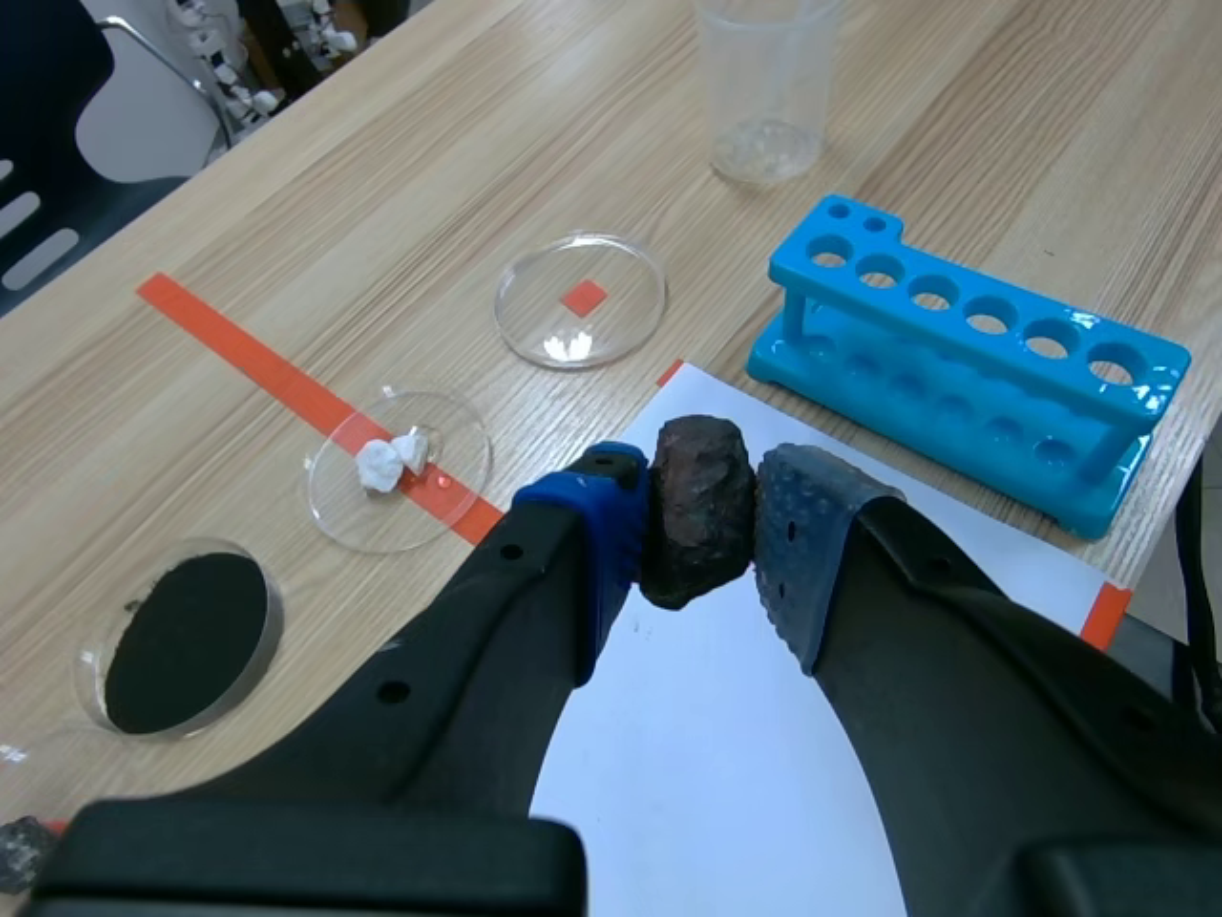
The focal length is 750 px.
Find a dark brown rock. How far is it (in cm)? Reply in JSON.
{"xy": [701, 478], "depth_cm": 12.1}
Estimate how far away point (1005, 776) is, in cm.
7.4
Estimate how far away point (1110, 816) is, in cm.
6.1
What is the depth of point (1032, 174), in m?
0.410
